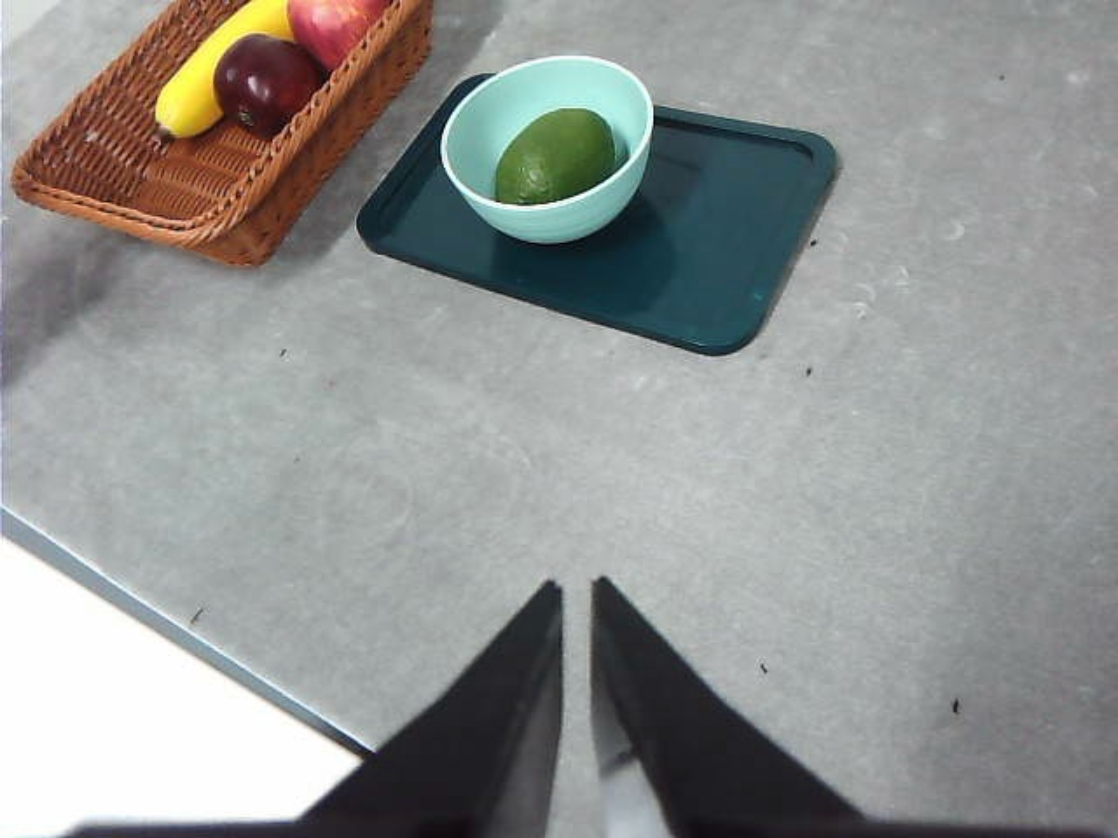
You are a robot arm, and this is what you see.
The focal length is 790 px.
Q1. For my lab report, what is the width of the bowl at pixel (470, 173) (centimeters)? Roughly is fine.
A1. 11 centimeters.

